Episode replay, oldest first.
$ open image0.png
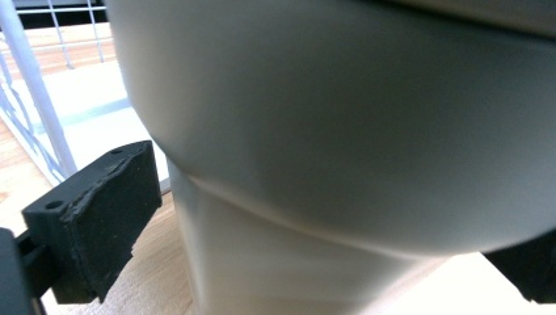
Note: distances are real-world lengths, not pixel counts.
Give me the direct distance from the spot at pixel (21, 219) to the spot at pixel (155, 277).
about 69 mm
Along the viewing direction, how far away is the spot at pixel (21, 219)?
about 133 mm
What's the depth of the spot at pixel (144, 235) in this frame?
about 146 mm
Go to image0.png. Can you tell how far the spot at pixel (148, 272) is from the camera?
about 132 mm
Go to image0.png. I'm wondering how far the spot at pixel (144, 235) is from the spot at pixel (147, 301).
about 35 mm
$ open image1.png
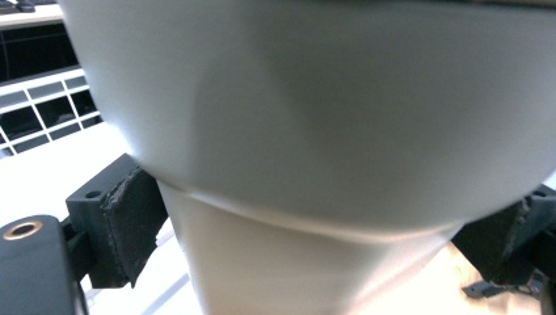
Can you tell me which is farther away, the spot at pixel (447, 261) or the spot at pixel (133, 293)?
the spot at pixel (447, 261)
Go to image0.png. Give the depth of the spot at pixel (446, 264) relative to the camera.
about 164 mm
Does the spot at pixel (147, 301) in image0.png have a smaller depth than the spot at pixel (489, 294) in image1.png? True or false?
true
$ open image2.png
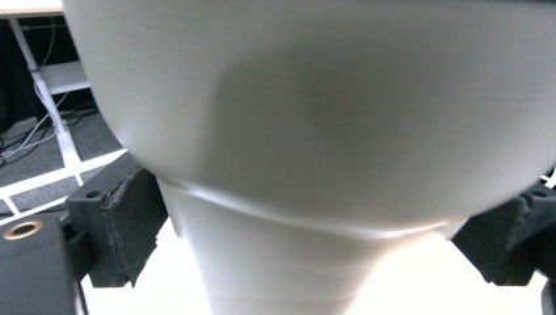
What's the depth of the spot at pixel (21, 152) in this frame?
about 1461 mm
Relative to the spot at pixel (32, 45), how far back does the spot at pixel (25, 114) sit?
about 235 mm
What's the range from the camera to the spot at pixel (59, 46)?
about 1522 mm
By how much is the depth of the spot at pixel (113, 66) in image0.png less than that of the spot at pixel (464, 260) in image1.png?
148 mm
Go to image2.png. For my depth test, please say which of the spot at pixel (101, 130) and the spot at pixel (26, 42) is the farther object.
the spot at pixel (101, 130)
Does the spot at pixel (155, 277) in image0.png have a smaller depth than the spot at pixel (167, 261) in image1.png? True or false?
true
